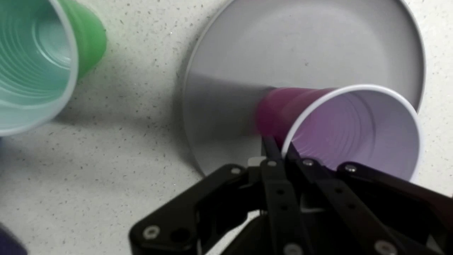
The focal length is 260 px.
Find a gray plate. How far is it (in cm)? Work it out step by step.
Position in the image: (309, 43)
Endpoints: (183, 101), (416, 25)
Apparent span = sqrt((416 - 183)^2 + (101 - 25)^2) = 245 px
Physical span: about 25.0 cm
Depth = focal length * physical span / apparent span = 260 * 25.0 / 245 = 26.5 cm
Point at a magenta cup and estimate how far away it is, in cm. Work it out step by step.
Position in the image: (351, 123)
Endpoints: (256, 112), (421, 137)
Apparent span = sqrt((421 - 256)^2 + (137 - 112)^2) = 167 px
Physical span: about 13.4 cm
Depth = focal length * physical span / apparent span = 260 * 13.4 / 167 = 20.9 cm
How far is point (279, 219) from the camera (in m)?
0.082
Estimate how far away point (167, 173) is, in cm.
28.8
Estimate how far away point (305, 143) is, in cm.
26.1
